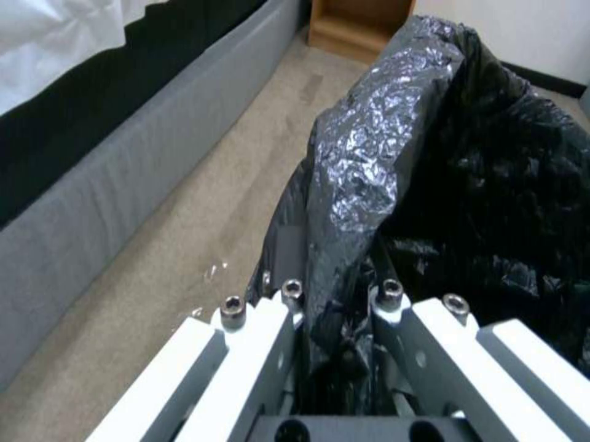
Q: Tell me the distance from the viewpoint to the spot at (393, 20).
A: 139.8 cm
Q: Distance of the spot at (178, 80) from the lens?
A: 62.9 cm
Q: How far does the spot at (393, 20) sit from the spot at (53, 348)?
A: 151.6 cm
Q: Please report the distance between the lens and the spot at (152, 277).
A: 57.4 cm
